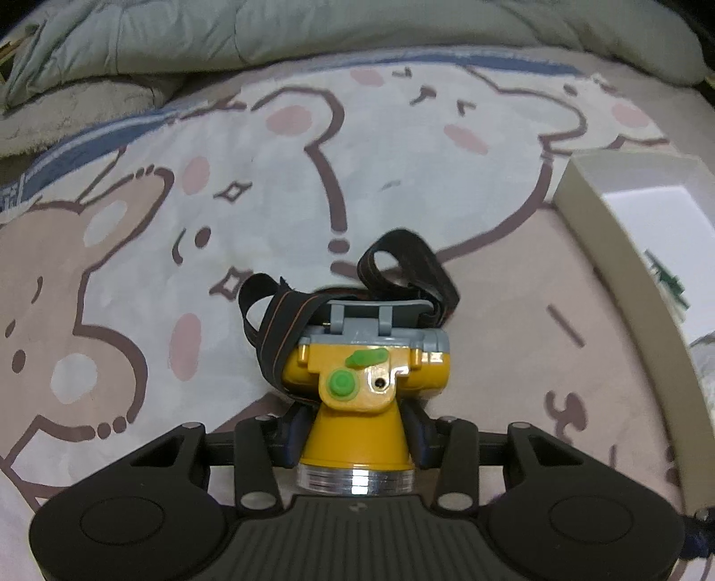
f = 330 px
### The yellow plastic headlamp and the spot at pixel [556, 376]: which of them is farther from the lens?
spot at pixel [556, 376]

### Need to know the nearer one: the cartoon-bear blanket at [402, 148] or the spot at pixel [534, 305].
spot at pixel [534, 305]

